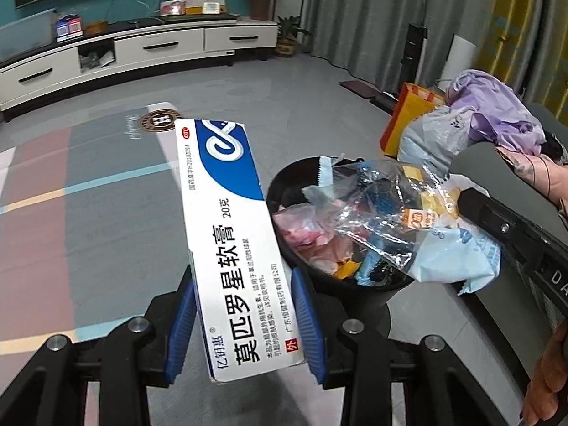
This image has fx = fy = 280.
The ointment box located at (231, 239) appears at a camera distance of 12.0 cm.
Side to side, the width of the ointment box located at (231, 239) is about 4.0 cm.
